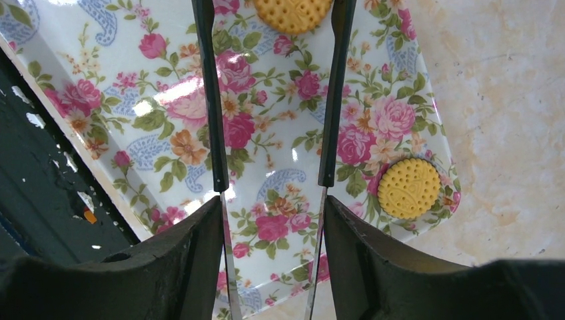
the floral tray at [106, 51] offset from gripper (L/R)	0.10 m to the left.
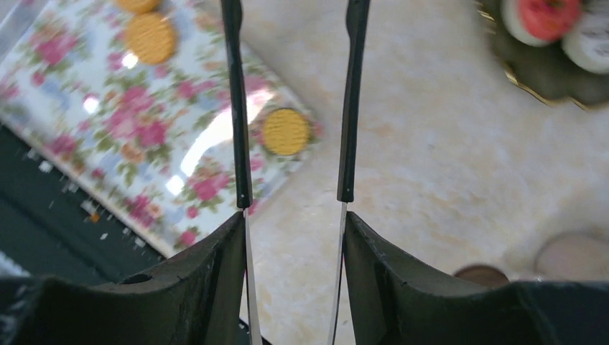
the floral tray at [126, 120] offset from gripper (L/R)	0.18 m to the left.
